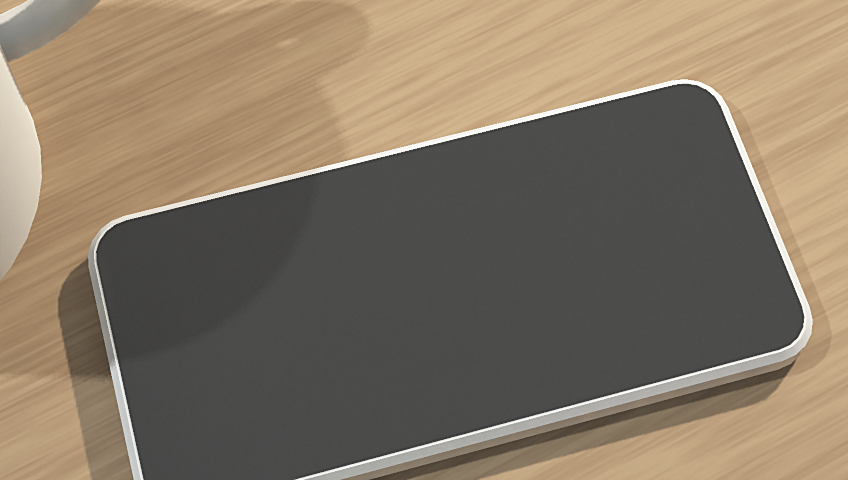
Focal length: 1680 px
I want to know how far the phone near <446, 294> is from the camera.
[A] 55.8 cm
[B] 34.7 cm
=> B
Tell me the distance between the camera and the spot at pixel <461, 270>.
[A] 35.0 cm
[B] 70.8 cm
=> A
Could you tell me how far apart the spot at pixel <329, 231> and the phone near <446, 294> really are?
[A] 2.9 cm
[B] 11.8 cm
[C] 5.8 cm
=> A
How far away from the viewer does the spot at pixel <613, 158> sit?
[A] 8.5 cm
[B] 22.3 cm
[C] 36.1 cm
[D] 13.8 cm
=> C
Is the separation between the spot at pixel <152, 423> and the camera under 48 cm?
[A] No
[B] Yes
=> B
